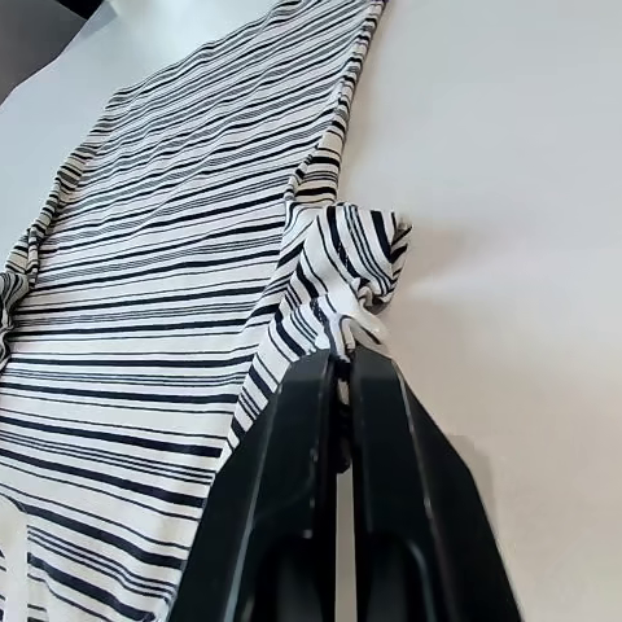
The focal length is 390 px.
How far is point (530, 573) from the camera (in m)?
0.097
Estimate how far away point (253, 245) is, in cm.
19.7
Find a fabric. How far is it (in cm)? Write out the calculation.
Pixel: (192, 258)
Edge pixels: (22, 510), (362, 62)
Size in pixels = sqrt((362 - 22)**2 + (510 - 62)**2) = 562 px
Real size ~ 30.0 cm
Distance = focal length * real size / size in pixels = 390 * 30.0 / 562 = 20.8 cm
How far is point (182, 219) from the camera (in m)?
0.247
